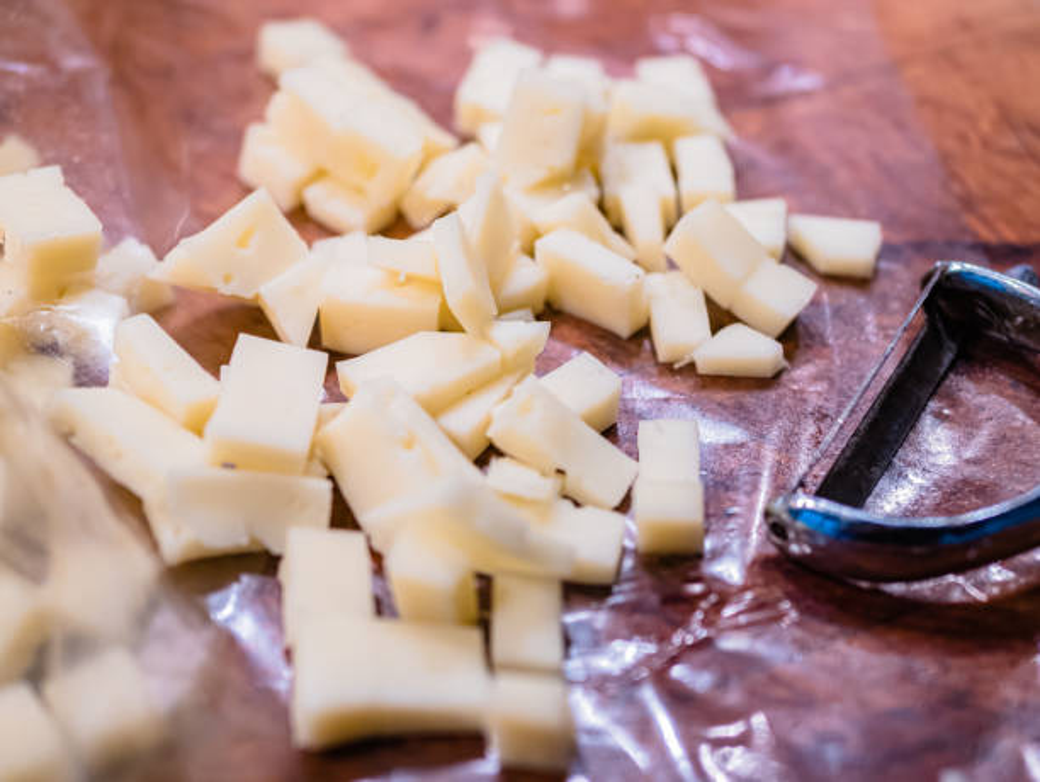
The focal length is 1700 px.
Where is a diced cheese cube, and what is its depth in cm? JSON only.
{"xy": [384, 680], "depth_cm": 21.8}
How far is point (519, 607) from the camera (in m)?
0.23
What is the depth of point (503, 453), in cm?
25.8
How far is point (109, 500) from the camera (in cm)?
24.5
